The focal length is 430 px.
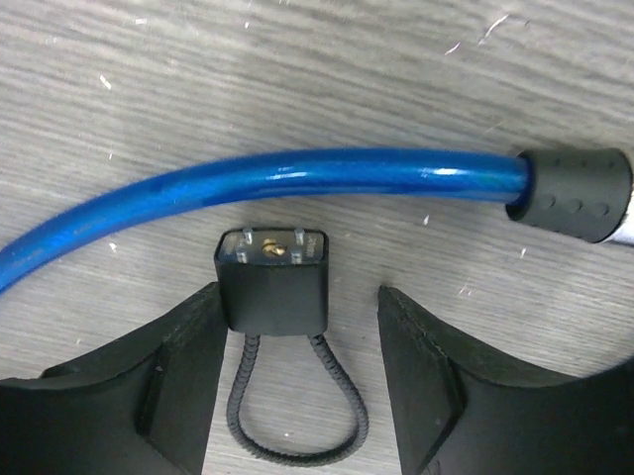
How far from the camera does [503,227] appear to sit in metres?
0.134

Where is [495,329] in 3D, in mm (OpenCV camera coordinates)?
(66, 34, 160)

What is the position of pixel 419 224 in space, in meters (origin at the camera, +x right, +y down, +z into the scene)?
(0.032, -0.004, 0.135)

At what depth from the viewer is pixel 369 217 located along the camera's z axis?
0.134 meters

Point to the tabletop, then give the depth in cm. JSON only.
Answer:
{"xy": [40, 59], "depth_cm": 11.1}

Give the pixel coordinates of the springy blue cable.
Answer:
(286, 173)

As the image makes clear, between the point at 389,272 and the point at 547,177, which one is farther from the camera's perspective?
the point at 389,272

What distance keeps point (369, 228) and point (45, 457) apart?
0.339 feet

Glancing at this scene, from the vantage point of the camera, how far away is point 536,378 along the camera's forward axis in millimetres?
66

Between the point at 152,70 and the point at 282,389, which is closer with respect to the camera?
the point at 152,70

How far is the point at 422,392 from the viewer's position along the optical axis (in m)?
0.092

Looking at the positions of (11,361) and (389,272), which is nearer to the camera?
(389,272)

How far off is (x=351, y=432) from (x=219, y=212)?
5.11 inches

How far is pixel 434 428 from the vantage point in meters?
0.084

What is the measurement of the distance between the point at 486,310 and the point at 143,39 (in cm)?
13.8

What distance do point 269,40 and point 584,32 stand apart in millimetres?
76

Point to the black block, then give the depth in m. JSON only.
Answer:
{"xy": [272, 282], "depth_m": 0.128}

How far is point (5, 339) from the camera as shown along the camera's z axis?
17.4 cm

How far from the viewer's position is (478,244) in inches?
5.46

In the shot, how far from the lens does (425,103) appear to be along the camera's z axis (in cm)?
11.4
